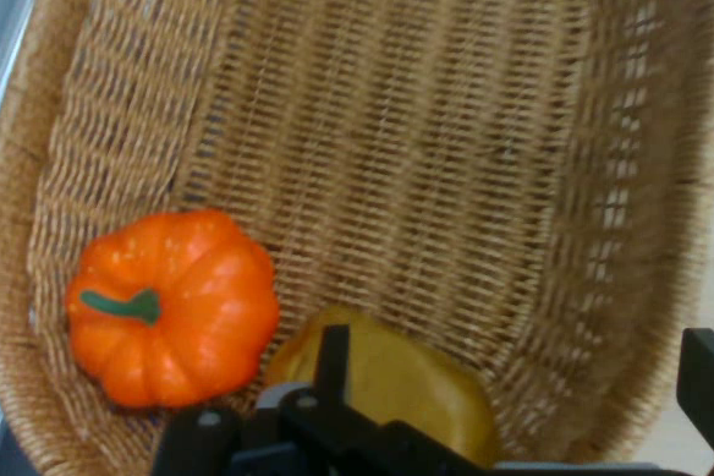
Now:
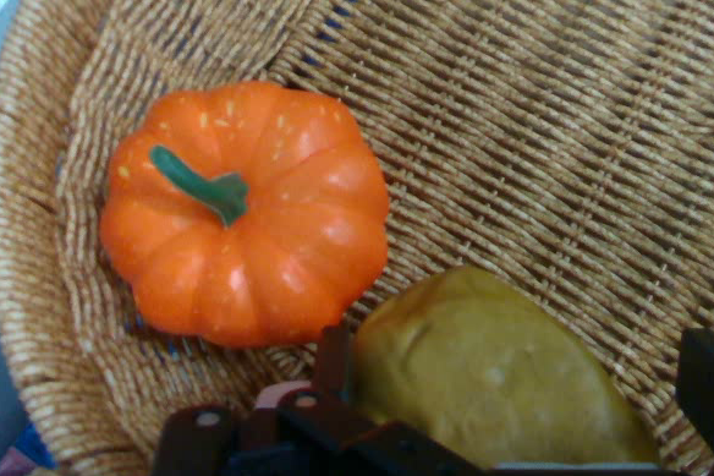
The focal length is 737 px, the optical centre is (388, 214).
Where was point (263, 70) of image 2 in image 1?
[166, 191]
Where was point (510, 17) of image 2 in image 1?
[334, 102]
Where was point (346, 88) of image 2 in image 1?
[230, 188]
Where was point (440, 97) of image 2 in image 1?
[299, 176]
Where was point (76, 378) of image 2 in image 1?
[78, 457]
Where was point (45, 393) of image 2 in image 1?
[59, 472]
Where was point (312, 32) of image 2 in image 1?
[194, 153]
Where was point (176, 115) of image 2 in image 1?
[96, 260]
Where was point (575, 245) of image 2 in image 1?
[420, 260]
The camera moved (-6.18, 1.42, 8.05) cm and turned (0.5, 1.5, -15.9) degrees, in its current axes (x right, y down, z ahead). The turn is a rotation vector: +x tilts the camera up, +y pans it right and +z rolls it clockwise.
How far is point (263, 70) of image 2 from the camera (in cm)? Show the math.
In image 1: (166, 191)
Lens distortion: small
With the camera's turn undone = (166, 191) rotated by (-0.5, -1.5, 15.9) degrees = (159, 134)
Disparity in x = 159 - 263 = -104 px
Pixels from centre = 159 - 388 = -229 px
Depth = (focal length × move right - pixels from centre × move ahead) / disparity = (737 × (-6.18) - (-229) × 8.05) / (-104) = (-4554.66 - (-1843.45)) / (-104) = -2711.21 / (-104) = 26.1 cm
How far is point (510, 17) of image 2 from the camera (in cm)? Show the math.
In image 1: (334, 102)
Lens distortion: small
With the camera's turn undone = (334, 102) rotated by (-0.5, -1.5, 15.9) degrees = (347, 95)
Disparity in x = 347 - 510 = -163 px
Pixels from centre = 347 - 388 = -41 px
Depth = (focal length × move right - pixels from centre × move ahead) / disparity = (737 × (-6.18) - (-41) × 8.05) / (-163) = (-4554.66 - (-330.05)) / (-163) = -4224.61 / (-163) = 25.9 cm
